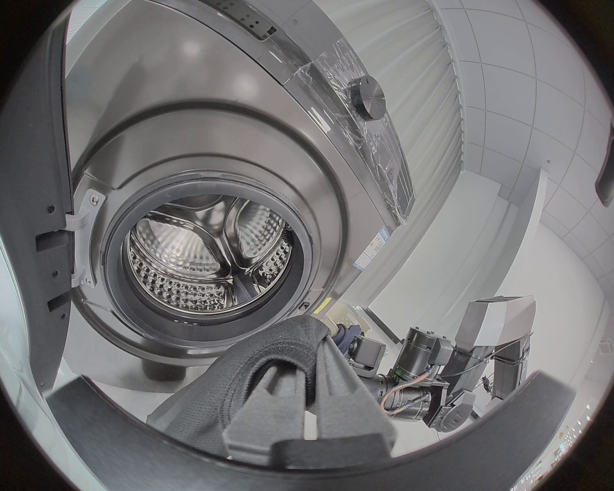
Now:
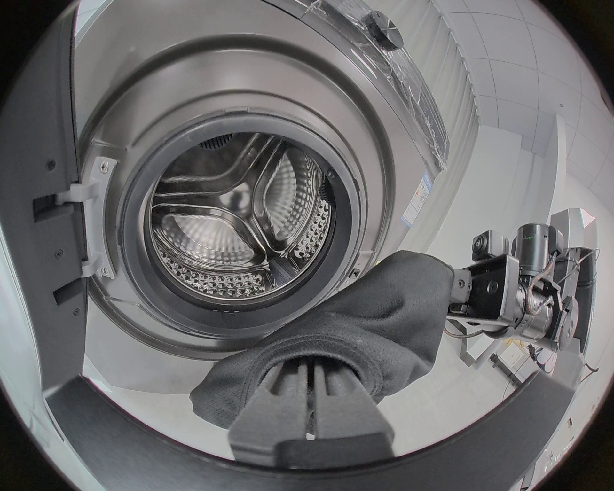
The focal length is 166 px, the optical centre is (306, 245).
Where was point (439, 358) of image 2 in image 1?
hidden
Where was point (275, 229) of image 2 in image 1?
[243, 247]
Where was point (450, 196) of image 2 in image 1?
[420, 233]
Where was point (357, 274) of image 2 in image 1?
[306, 307]
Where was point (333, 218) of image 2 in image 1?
[292, 256]
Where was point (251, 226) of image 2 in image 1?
[221, 241]
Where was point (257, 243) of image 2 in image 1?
[224, 258]
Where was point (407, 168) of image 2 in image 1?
[363, 225]
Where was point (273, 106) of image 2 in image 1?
[244, 172]
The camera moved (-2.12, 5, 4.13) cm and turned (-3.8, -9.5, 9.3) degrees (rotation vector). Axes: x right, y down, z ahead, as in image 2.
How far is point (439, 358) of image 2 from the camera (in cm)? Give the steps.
Match in image 1: hidden, so can't triangulate
Estimated depth ≈ 91.6 cm
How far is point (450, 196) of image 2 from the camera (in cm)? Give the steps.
Match in image 1: (420, 233)
Lens distortion: too large to triangulate
Estimated depth ≈ 155.7 cm
